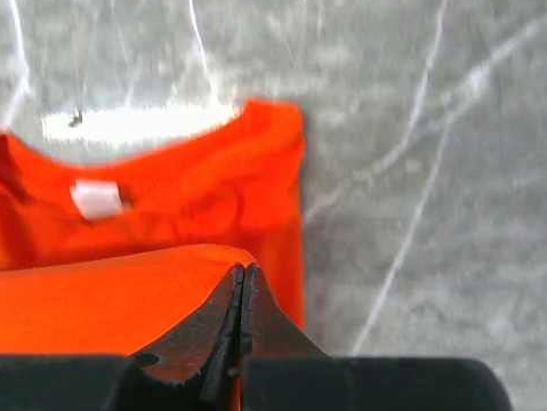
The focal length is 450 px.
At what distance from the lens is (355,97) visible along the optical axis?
0.837 feet

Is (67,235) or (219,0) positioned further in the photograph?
(67,235)

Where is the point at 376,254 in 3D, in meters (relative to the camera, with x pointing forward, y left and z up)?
(0.266, -0.061, -0.029)

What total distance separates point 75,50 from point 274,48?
0.119 meters

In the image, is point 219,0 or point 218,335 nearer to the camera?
point 218,335

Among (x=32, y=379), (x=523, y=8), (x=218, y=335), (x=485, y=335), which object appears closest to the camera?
(x=32, y=379)

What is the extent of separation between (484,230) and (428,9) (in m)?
0.125

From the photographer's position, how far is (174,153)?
265 millimetres

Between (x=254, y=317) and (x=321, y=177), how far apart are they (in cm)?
17.4

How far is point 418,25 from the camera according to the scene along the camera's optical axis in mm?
246

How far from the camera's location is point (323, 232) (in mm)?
268

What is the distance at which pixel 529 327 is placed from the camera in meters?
0.263

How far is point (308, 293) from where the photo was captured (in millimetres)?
274

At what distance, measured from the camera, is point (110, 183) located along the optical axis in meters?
0.266

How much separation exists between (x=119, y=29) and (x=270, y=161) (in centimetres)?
11.9

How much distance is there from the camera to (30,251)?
0.281 meters

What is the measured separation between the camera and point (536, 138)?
248 millimetres

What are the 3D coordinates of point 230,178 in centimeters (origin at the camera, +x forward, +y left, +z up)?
(25.2, 2.4, 1.5)

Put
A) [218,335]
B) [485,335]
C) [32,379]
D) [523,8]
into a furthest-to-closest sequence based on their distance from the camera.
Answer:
[485,335], [523,8], [218,335], [32,379]

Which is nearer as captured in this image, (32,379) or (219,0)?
(32,379)

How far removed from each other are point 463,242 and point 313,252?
8.6 centimetres

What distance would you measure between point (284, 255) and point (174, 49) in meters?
0.135

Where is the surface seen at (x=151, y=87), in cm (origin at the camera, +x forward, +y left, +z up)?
(26.6, 7.2, 7.0)
